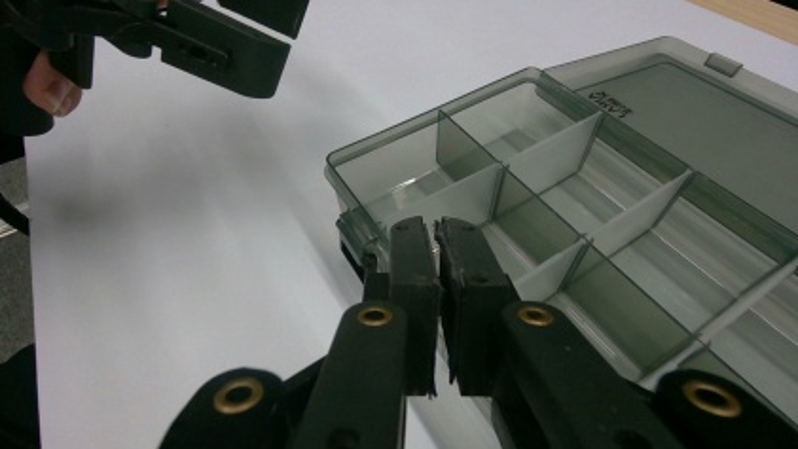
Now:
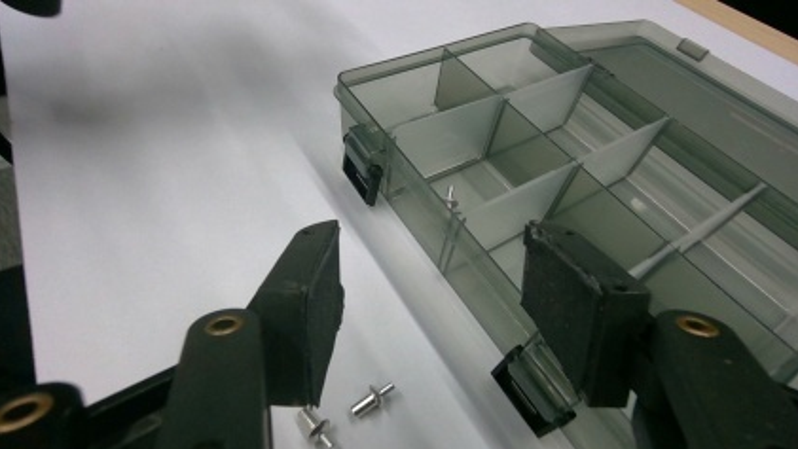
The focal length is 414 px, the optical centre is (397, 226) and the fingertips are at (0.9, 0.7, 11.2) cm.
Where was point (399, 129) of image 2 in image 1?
[389, 218]
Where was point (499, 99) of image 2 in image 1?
[498, 167]
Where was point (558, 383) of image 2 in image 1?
out of view
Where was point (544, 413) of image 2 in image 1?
out of view
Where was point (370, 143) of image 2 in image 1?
[361, 231]
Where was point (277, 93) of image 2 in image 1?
[275, 169]
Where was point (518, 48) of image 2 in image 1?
[522, 93]
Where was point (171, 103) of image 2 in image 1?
[169, 194]
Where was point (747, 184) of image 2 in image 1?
[792, 247]
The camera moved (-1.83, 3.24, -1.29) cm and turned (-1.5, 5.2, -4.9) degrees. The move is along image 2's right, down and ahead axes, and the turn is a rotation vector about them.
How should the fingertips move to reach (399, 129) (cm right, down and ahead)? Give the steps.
Match in image 1: (389, 218)
Lens distortion: small
With the camera's turn undone = (389, 218) rotated by (1.5, -5.2, 4.9) degrees = (352, 205)
Disparity in y = 205 - 129 = 76 px
Pixels from centre = 205 - 226 = -21 px
Depth = (focal length · move down - pixels from centre · move ahead) / disparity = (414 · 3.24 - (-21) · (-1.29)) / 76 = (1341.36 - 27.09) / 76 = 1314.27 / 76 = 17.3 cm
Right of the camera = (x - centre x) · depth / focal length = (399 - 397) · 17.3 / 414 = 0.1 cm
Down from the camera = (y - centre y) · depth / focal length = (129 - 226) · 17.3 / 414 = -4.1 cm
Offset = (right, down, depth) - fingertips = (0.1, -4.1, 17.3) - (0.9, 0.7, 11.2) = (-0.8, -4.8, 6.1) cm
Between the fingers? no
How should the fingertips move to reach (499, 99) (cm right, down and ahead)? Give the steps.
Match in image 1: (498, 167)
Lens distortion: small
With the camera's turn undone = (498, 167) rotated by (1.5, -5.2, 4.9) degrees = (464, 164)
Disparity in y = 164 - 99 = 65 px
Pixels from centre = 164 - 226 = -62 px
Depth = (focal length · move down - pixels from centre · move ahead) / disparity = (414 · 3.24 - (-62) · (-1.29)) / 65 = (1341.36 - 79.98) / 65 = 1261.38 / 65 = 19.4 cm
Right of the camera = (x - centre x) · depth / focal length = (499 - 397) · 19.4 / 414 = 4.8 cm
Down from the camera = (y - centre y) · depth / focal length = (99 - 226) · 19.4 / 414 = -6.0 cm
Offset = (right, down, depth) - fingertips = (4.8, -6.0, 19.4) - (0.9, 0.7, 11.2) = (3.9, -6.7, 8.2) cm
Between the fingers? no
